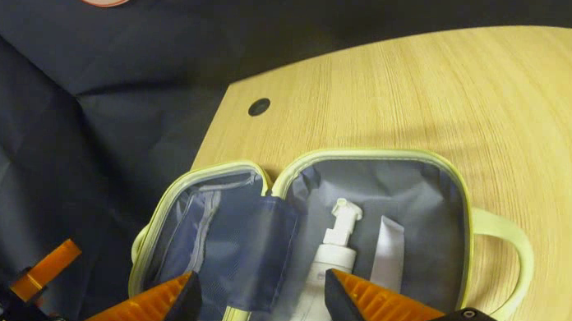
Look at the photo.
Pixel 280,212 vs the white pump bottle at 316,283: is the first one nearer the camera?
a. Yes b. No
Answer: b
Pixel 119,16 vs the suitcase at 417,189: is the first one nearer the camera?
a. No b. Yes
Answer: a
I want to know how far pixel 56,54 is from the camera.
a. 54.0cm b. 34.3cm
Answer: b
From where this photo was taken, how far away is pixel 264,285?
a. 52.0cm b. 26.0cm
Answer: b
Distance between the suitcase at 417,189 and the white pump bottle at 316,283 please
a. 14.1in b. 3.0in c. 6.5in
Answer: c
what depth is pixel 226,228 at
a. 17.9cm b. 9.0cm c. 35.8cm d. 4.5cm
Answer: c
